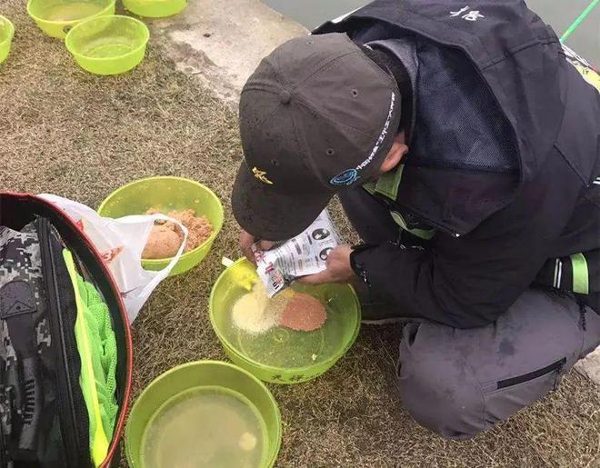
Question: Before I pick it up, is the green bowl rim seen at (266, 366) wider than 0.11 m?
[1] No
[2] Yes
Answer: 2

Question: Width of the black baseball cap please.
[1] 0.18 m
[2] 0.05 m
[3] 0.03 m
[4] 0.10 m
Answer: 1

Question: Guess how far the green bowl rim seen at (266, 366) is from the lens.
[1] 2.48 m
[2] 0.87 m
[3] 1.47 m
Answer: 3

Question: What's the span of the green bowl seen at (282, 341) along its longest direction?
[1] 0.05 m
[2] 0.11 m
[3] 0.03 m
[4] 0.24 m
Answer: 4

